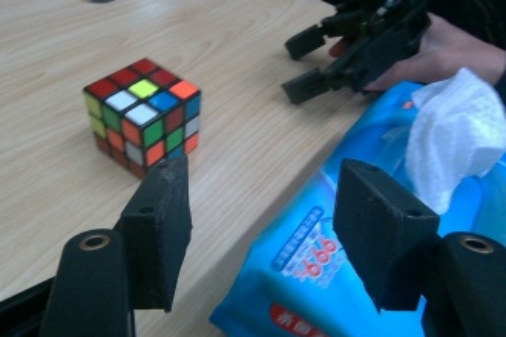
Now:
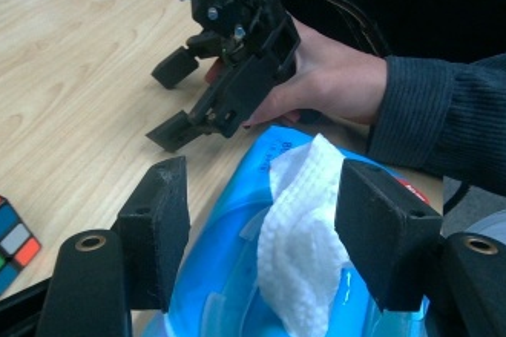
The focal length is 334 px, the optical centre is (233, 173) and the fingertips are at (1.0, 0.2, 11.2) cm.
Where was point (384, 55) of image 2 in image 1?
[505, 48]
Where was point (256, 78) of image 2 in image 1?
[391, 46]
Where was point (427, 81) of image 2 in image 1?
out of view
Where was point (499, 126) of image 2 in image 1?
out of view
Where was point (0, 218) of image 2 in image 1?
[193, 104]
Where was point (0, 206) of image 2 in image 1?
[196, 95]
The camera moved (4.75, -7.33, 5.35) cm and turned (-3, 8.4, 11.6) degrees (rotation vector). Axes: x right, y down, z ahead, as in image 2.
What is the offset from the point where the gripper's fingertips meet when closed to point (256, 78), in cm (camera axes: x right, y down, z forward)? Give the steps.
Match in image 1: (391, 46)
Lens distortion: small
Without the rotation = (391, 46) rotated by (3, -8.4, -11.6) degrees = (309, 9)
Disparity in y = 9 − 78 = -69 px
Pixels from centre = 9 − 173 = -164 px
Depth = (focal length × move down − pixels from centre × move ahead) / disparity = (334 × (-7.33) − (-164) × 5.35) / (-69) = (-2448.22 − (-877.4)) / (-69) = -1570.82 / (-69) = 22.8 cm
Right of the camera = (x − centre x) × depth / focal length = (256 − 233) × 22.8 / 334 = 1.6 cm
Down from the camera = (y − centre y) × depth / focal length = (78 − 173) × 22.8 / 334 = -6.5 cm
From the fingertips = (right, down, depth) − fingertips = (1.6, -6.5, 22.8) − (1.0, 0.2, 11.2) = (0.6, -6.7, 11.6) cm
Between the fingers? no
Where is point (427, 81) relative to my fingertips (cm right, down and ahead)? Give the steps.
Match in image 1: out of view, so can't triangulate
Estimated depth ≈ 23.2 cm
Right of the camera = (x − centre x) × depth / focal length = (427 − 233) × 23.2 / 334 = 13.5 cm
Down from the camera = (y − centre y) × depth / focal length = (81 − 173) × 23.2 / 334 = -6.4 cm
From the fingertips = (right, down, depth) − fingertips = (13.5, -6.4, 23.2) − (1.0, 0.2, 11.2) = (12.5, -6.6, 12.0) cm
Between the fingers? no
